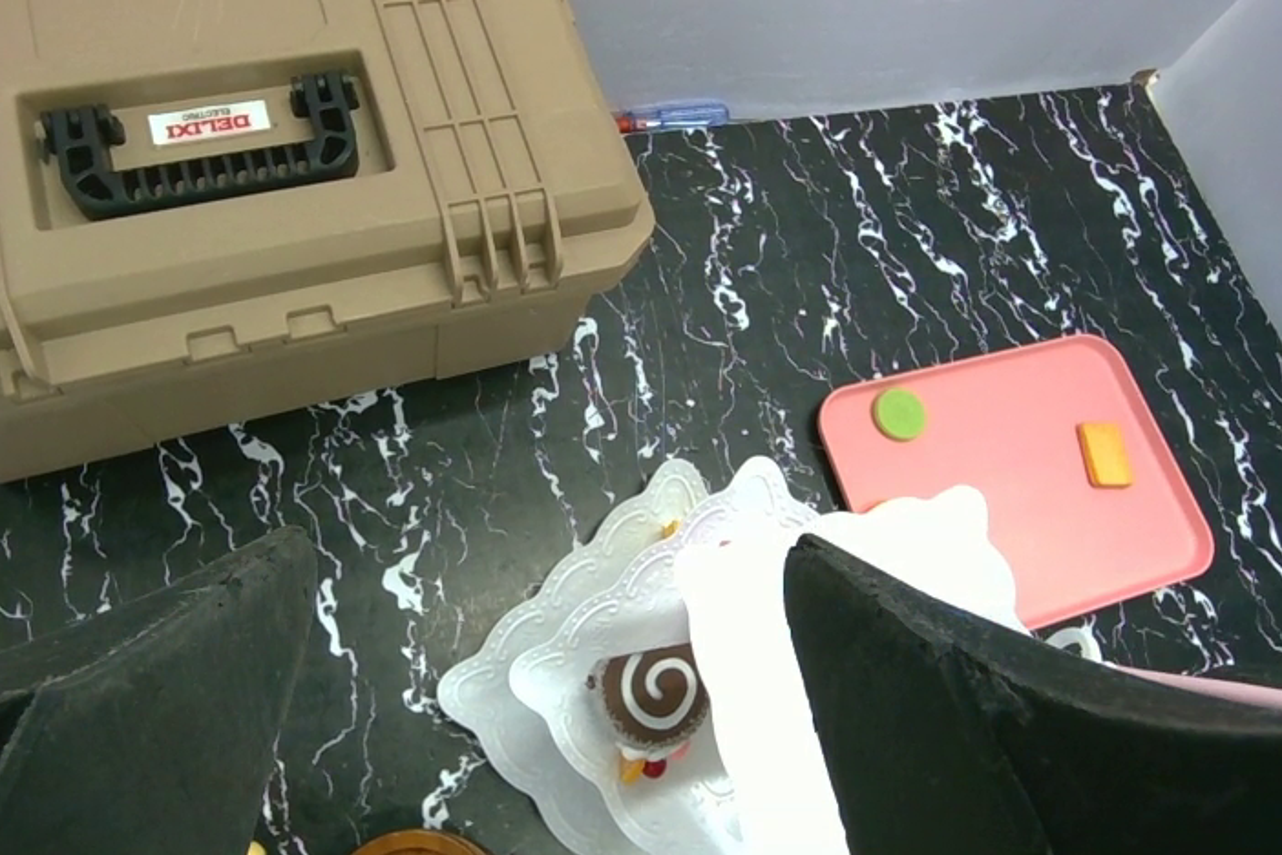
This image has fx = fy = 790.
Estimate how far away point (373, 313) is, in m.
0.407
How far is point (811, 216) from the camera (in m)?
0.702
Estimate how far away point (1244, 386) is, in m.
0.720
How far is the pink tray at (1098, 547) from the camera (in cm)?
64.2
